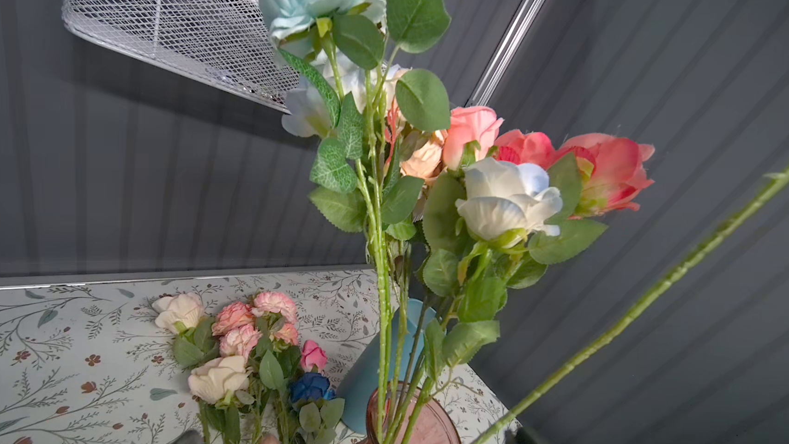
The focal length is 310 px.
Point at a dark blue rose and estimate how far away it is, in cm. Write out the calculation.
Location: (310, 388)
Endpoints: (290, 389), (329, 384)
Size in the image = sqrt((329 - 290)^2 + (389 - 384)^2) = 39 px
Real size ≈ 5.8 cm
Depth = focal length * real size / size in the image = 310 * 5.8 / 39 = 46.1 cm
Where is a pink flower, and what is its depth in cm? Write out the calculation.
Location: (477, 122)
Endpoints: (448, 133), (493, 143)
Size in the image = sqrt((493 - 448)^2 + (143 - 133)^2) = 46 px
Real size ≈ 3.9 cm
Depth = focal length * real size / size in the image = 310 * 3.9 / 46 = 26.3 cm
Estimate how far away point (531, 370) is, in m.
0.731
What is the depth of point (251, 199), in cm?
62.0
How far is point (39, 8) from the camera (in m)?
0.339
